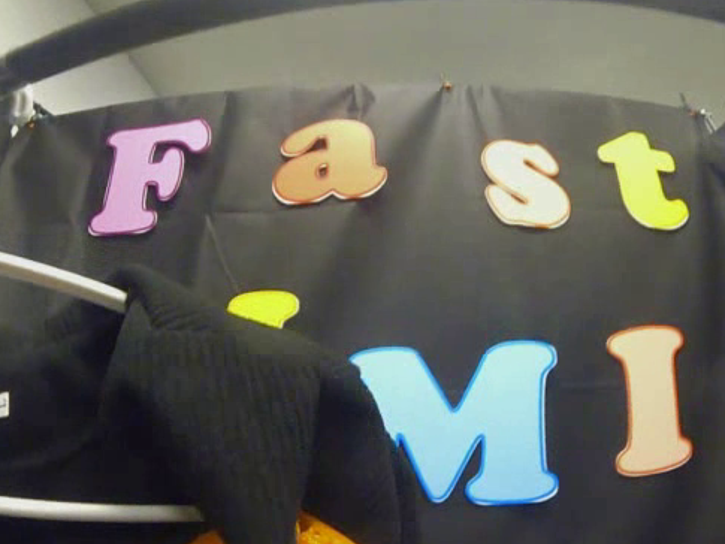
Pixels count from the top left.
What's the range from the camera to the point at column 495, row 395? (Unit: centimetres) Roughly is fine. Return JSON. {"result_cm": 73}
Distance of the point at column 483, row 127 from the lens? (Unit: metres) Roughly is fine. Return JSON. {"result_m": 0.98}
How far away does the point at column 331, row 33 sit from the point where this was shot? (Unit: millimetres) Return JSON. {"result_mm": 2041}
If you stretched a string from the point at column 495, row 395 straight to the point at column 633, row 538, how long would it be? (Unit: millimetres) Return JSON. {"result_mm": 406}
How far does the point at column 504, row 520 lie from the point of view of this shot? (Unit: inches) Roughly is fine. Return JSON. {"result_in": 25}
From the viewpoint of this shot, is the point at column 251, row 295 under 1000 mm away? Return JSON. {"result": true}
